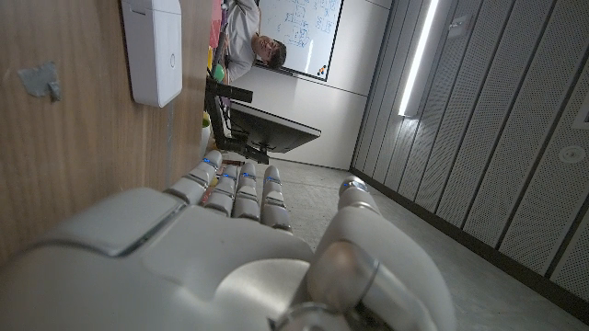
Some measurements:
<question>From the camera's point of view, which is nearer: point 74,117 or the white flat box at 154,51?</question>
<answer>Point 74,117</answer>
<question>Estimate how far point 467,137 lies from point 324,22 in the physical scene.</question>
<answer>147.9 centimetres</answer>
<question>Compute the norm of the vector from the white flat box at 154,51 to point 149,176.</question>
<answer>15.4 centimetres</answer>
<question>From where this photo was taken, how far away is point 149,176?</question>
<answer>27.6 centimetres</answer>
<question>Find the distance between point 345,49 and the camera.</question>
<answer>213.4 centimetres</answer>
<question>Tell me how far into the scene point 480,103 sits, measured from the camera.</question>
<answer>127.0 centimetres</answer>
<question>Which is at a greater distance from the camera, point 125,83 or point 467,137?</question>
<answer>Point 467,137</answer>
